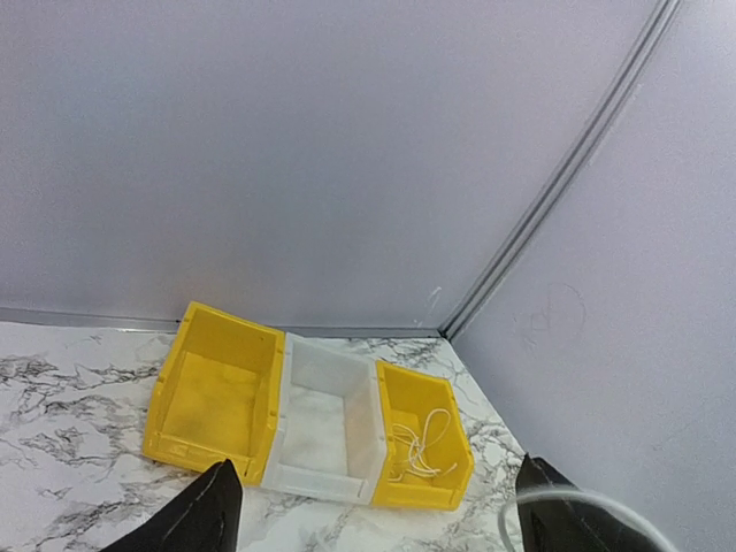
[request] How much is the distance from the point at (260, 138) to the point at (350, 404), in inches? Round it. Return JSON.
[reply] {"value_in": 13}
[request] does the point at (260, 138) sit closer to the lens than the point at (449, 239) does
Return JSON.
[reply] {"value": true}
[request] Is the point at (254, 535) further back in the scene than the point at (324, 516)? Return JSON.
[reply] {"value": false}
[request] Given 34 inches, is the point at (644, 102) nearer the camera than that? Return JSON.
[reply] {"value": true}
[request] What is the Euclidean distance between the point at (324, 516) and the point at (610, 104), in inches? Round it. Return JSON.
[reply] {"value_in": 30}
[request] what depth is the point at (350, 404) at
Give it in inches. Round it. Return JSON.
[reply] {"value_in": 19}
